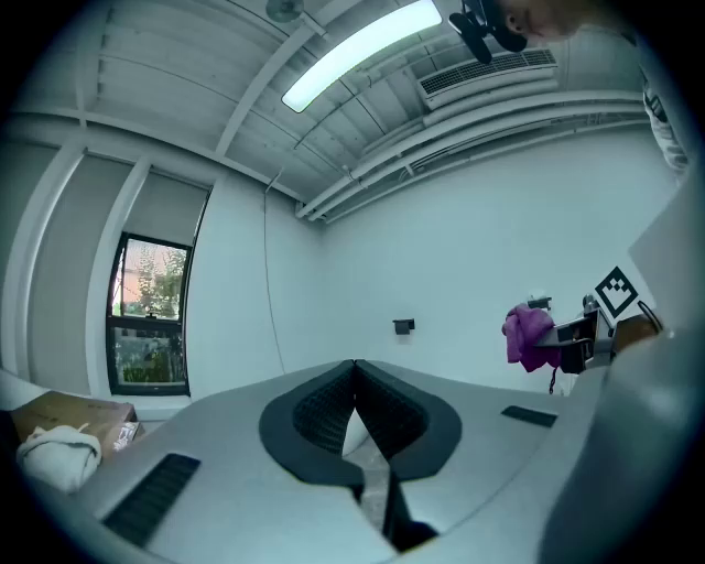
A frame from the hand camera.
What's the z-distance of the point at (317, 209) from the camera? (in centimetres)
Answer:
About 216.7 centimetres.
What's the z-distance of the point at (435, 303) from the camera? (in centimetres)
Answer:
About 142.1 centimetres.
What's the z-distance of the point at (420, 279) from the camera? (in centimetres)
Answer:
About 154.4 centimetres.
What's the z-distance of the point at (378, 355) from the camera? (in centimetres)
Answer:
About 167.7 centimetres.
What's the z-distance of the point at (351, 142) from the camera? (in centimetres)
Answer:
About 154.2 centimetres.
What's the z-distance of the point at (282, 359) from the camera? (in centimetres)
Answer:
About 163.0 centimetres.
